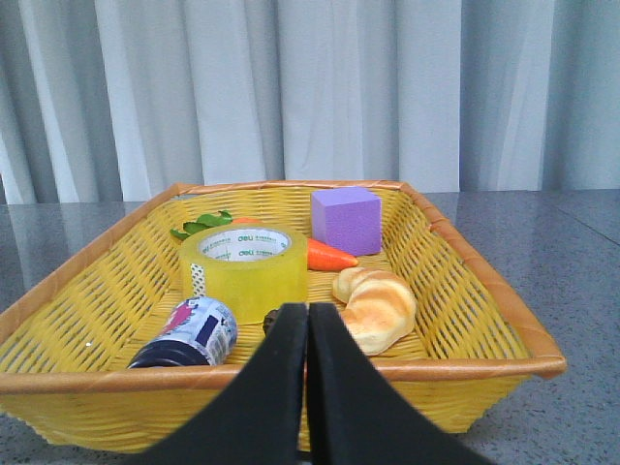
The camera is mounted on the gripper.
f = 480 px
What distance is there between pixel 376,174 and the bread seen at 377,305? Answer in cm. Just the number.
=> 47.1
Camera-to-small bottle seen at 189,332 range? Answer in cm. Just the number.
=> 27.3
Compare the depth of the bread seen at 377,305 and pixel 395,72; which is closer to the camera?
=> bread seen at 377,305
